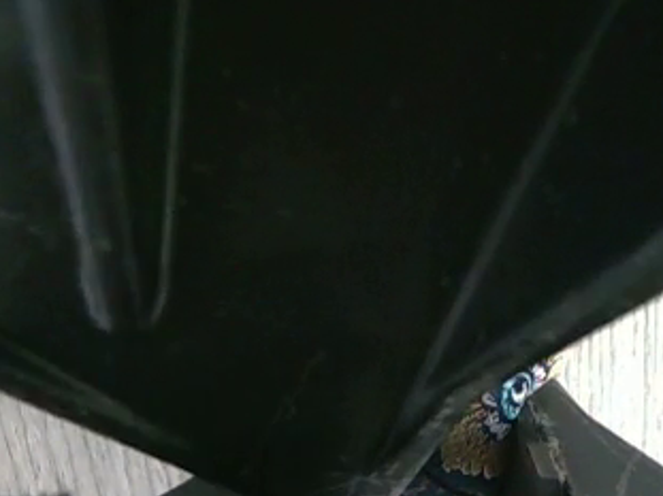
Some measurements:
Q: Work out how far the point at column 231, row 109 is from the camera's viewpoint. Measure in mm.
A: About 48mm from the camera.
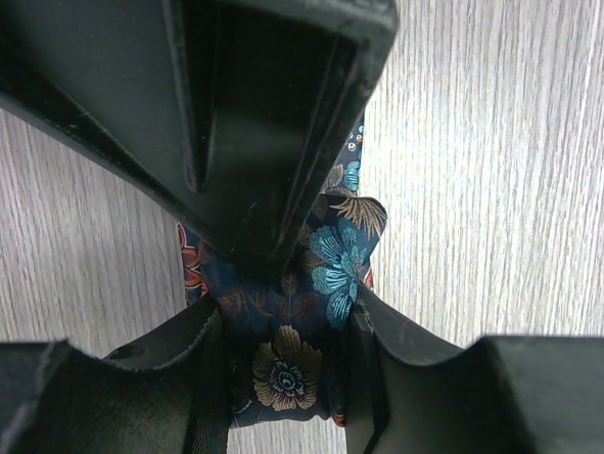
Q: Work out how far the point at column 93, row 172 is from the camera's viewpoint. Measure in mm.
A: About 151mm from the camera.
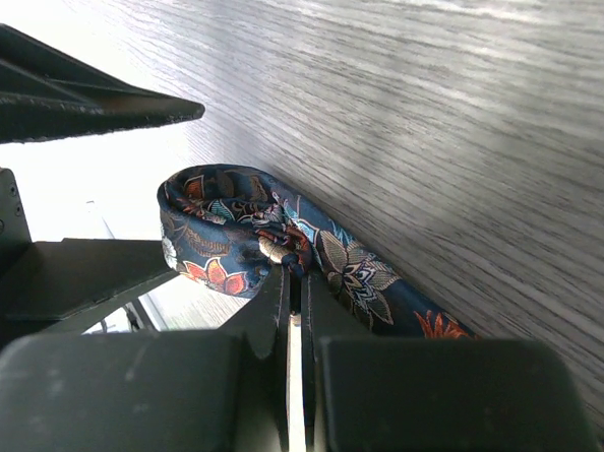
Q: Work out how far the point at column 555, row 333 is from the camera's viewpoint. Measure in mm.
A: About 85mm from the camera.
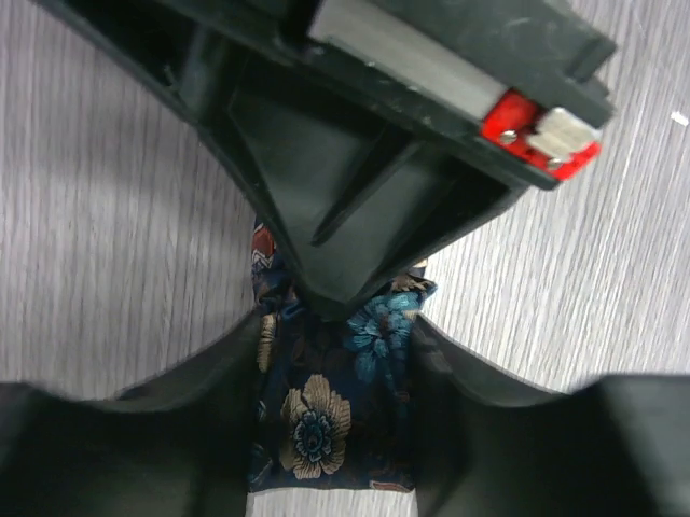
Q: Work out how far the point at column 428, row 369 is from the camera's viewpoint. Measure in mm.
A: About 92mm from the camera.
